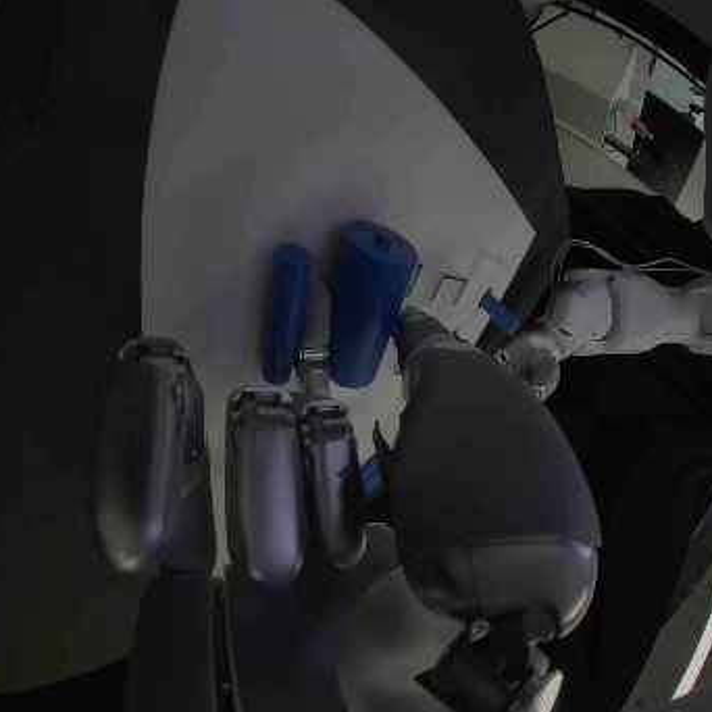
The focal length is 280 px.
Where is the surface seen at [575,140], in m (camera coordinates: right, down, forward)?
(1.141, -0.920, 1.025)

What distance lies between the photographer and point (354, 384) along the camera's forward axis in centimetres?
13.3

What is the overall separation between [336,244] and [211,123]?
0.217 ft

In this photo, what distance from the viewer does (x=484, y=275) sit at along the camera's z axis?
238 millimetres

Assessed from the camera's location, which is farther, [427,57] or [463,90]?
[463,90]

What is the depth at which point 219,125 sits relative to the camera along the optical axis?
66mm

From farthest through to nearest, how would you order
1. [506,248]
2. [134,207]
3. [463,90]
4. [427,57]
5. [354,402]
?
[506,248], [354,402], [463,90], [427,57], [134,207]

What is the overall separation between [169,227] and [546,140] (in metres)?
0.296

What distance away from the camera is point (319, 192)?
0.100 metres

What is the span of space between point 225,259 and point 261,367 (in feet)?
0.166

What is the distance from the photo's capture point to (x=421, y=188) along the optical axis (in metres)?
0.133

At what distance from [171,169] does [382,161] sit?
0.082m

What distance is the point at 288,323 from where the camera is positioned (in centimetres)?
10.6

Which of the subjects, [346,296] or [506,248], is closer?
[346,296]

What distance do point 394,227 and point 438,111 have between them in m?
0.052

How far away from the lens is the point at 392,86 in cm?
9.1

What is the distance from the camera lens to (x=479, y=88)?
0.116 m

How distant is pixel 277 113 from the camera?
7.4 cm

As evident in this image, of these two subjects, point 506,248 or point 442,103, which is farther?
point 506,248

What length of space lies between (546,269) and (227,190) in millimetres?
588

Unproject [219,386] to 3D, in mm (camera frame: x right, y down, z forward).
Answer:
(-62, 11, 119)

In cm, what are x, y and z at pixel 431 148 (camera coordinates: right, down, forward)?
(3.7, -8.3, 12.2)

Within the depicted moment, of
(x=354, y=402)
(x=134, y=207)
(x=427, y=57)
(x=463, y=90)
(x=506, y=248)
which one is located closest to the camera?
(x=134, y=207)
